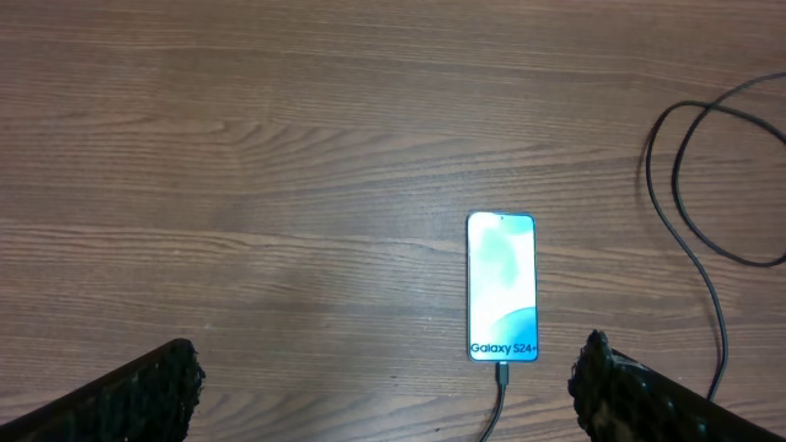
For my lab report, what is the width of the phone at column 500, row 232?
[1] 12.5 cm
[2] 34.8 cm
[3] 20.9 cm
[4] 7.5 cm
4
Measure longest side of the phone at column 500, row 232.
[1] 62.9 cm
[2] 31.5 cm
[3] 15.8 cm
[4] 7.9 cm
3
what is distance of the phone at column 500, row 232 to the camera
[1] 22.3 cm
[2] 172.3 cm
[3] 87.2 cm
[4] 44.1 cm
4
